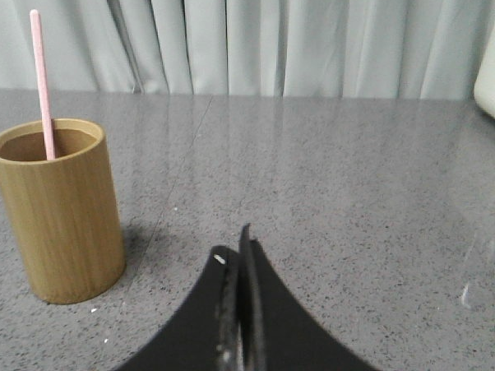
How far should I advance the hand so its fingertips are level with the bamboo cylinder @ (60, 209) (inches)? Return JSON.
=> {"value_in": 6.3}
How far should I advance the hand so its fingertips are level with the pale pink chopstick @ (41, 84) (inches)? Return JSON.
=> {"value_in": 9.1}
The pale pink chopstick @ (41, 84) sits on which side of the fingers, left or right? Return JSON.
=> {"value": "left"}
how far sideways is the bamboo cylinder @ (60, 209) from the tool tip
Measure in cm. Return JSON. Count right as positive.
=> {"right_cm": -12.4}
